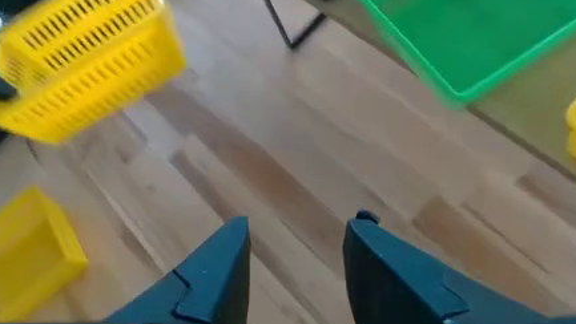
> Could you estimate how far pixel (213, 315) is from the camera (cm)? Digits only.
6.0
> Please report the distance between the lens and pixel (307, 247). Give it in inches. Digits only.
17.4
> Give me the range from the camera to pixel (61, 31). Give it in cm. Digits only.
33.7
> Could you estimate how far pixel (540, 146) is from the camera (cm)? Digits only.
28.1
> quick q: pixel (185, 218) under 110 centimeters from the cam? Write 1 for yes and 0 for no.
1
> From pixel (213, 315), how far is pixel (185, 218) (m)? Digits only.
0.436
